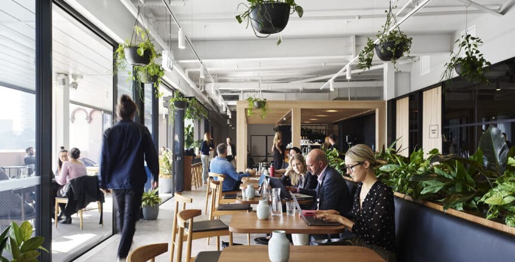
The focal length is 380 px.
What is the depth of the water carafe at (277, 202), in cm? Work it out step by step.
Edge pixels: (275, 188), (277, 216)
True size ~ 23.9 cm
Size in pixels = sqrt((277 - 275)**2 + (216 - 188)**2) = 28 px
Distance = focal length * true size / size in pixels = 380 * 23.9 / 28 = 324.4 cm
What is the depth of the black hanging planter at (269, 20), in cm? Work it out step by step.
Edge pixels: (249, 17), (289, 17)
True size ~ 31.4 cm
Size in pixels = 289 - 249 = 40 px
Distance = focal length * true size / size in pixels = 380 * 31.4 / 40 = 298.3 cm
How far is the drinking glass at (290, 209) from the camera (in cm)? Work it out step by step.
Edge pixels: (290, 201), (291, 216)
True size ~ 12.1 cm
Size in pixels = sqrt((291 - 290)**2 + (216 - 201)**2) = 15 px
Distance = focal length * true size / size in pixels = 380 * 12.1 / 15 = 306.5 cm
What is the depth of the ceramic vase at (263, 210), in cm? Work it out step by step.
Edge pixels: (263, 199), (263, 219)
True size ~ 16.1 cm
Size in pixels = 219 - 199 = 20 px
Distance = focal length * true size / size in pixels = 380 * 16.1 / 20 = 305.9 cm
